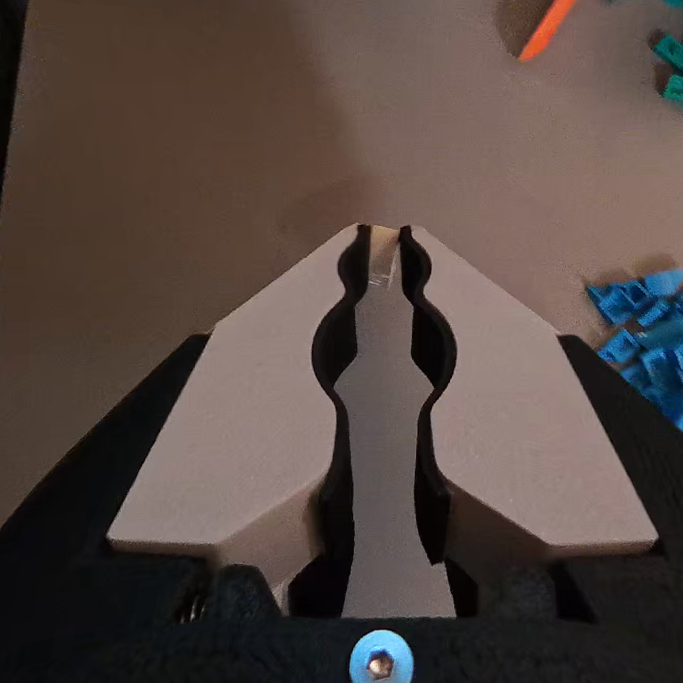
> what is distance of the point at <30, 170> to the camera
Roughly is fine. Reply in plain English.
The point at <30, 170> is at a depth of 0.19 metres.
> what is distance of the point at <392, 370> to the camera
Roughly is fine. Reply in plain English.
The point at <392, 370> is at a depth of 0.19 metres.
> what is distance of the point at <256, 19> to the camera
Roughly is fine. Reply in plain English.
The point at <256, 19> is at a depth of 0.19 metres.
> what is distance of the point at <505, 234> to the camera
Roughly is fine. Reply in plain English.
The point at <505, 234> is at a depth of 0.19 metres.
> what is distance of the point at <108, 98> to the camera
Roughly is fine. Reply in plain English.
The point at <108, 98> is at a depth of 0.19 metres.
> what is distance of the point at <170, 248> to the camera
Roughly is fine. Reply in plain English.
The point at <170, 248> is at a depth of 0.19 metres.
